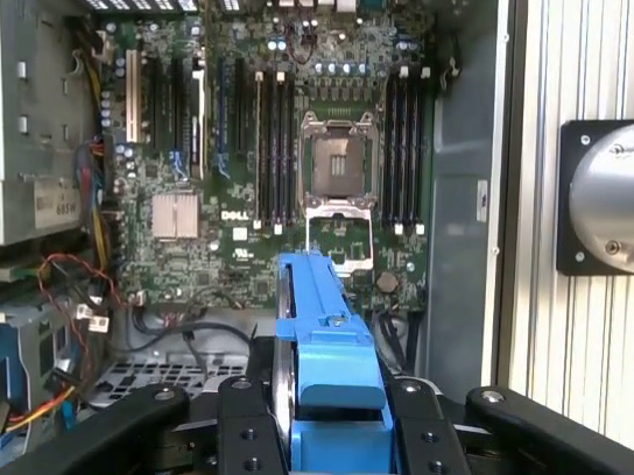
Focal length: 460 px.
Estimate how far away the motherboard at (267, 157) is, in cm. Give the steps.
Actual size ≈ 29.0 cm
Edges: (267, 11), (267, 306)
Size in the image = 306 - 11 = 295 px
Depth = focal length × actual size / size in the image = 460 × 29.0 / 295 = 45.2 cm
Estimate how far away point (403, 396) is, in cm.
10.5
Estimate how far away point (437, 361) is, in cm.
43.6
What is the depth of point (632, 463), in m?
0.08
